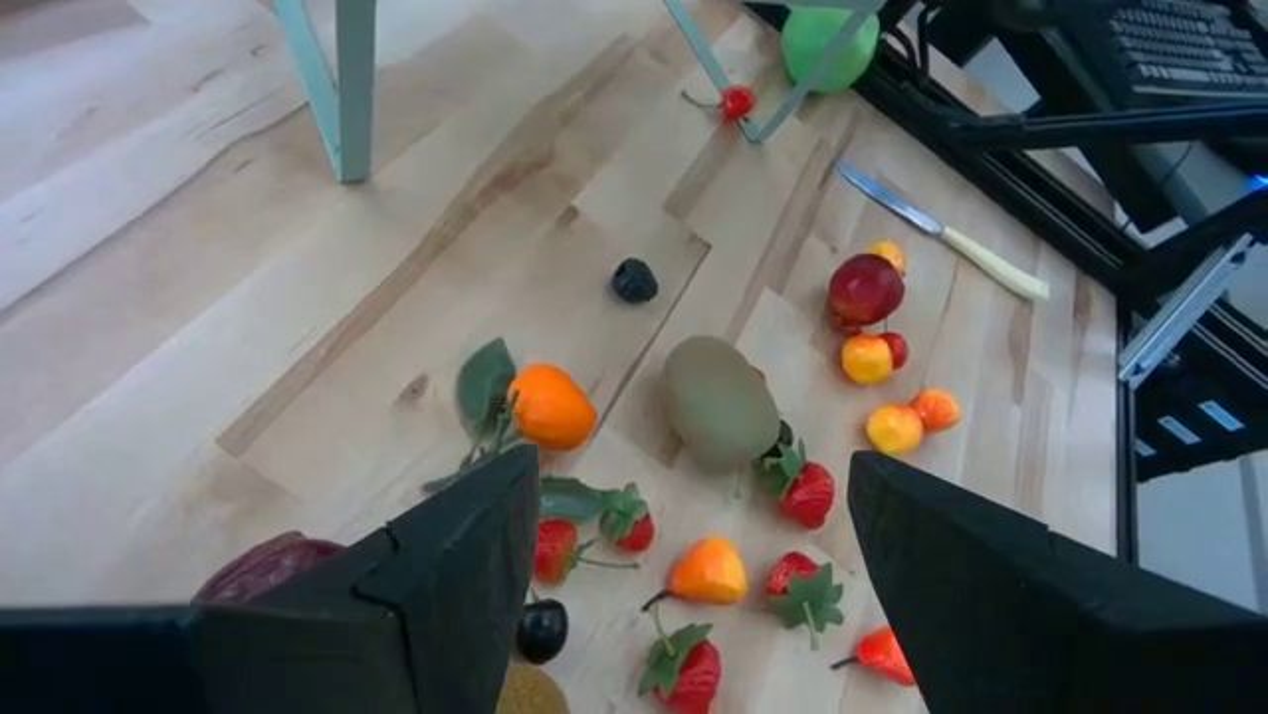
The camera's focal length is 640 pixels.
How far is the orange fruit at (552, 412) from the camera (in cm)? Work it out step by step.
Actual size ≈ 4.1 cm
Edge pixels: (519, 375), (580, 443)
Apparent size = √((580 - 519)² + (443 - 375)²) = 91 px
Distance from the camera = focal length × actual size / apparent size = 640 × 4.1 / 91 = 28.8 cm
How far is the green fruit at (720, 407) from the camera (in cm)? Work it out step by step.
Actual size ≈ 6.8 cm
Edge pixels: (678, 347), (754, 456)
Apparent size = √((754 - 678)² + (456 - 347)²) = 133 px
Distance from the camera = focal length × actual size / apparent size = 640 × 6.8 / 133 = 32.7 cm
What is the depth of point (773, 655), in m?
0.313
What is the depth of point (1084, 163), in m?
0.707
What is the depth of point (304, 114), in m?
0.341
